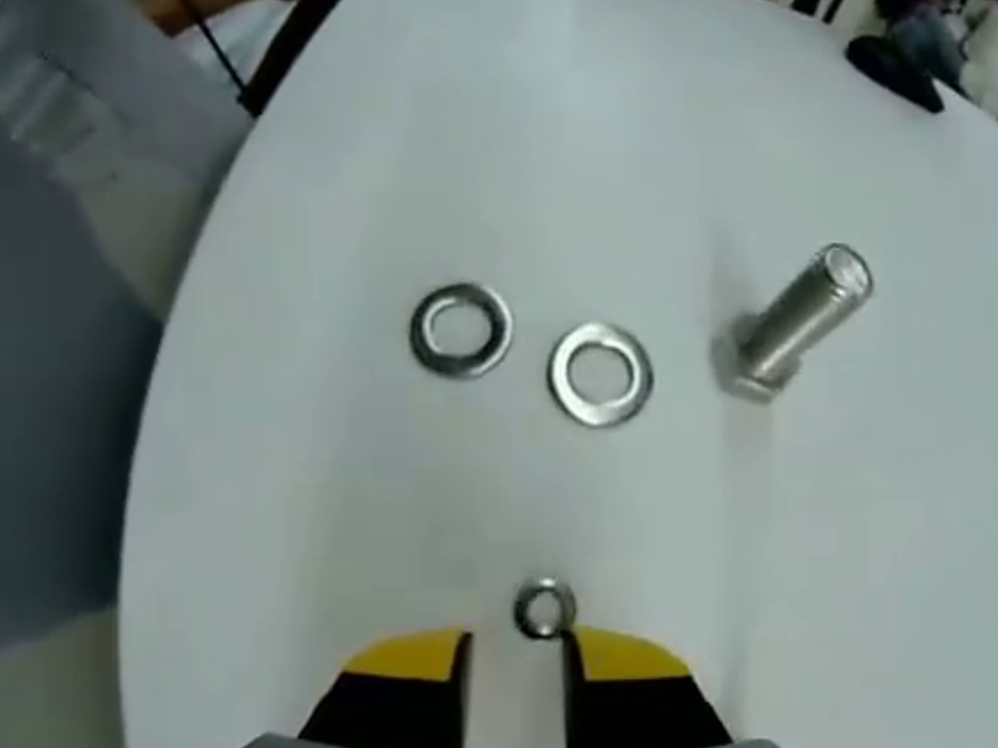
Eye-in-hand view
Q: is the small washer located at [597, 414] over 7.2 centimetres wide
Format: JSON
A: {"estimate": false}
